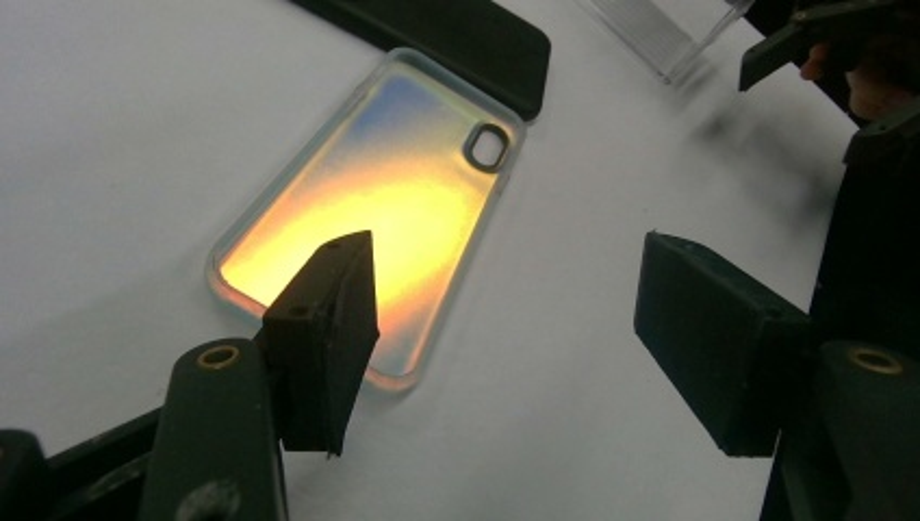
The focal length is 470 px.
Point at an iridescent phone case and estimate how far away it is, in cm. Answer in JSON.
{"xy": [398, 174], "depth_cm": 19.5}
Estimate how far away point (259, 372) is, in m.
0.065
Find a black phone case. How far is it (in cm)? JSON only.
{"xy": [467, 33], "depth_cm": 24.4}
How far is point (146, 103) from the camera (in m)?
0.162
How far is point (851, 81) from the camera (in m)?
0.321
